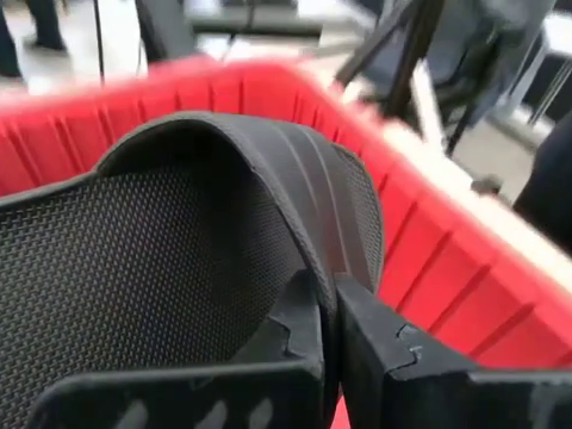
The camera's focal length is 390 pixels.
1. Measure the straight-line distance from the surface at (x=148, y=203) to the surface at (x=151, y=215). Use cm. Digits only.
0.4
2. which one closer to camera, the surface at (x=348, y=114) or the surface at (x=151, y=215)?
surface at (x=151, y=215)
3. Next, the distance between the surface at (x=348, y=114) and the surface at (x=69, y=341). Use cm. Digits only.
26.9
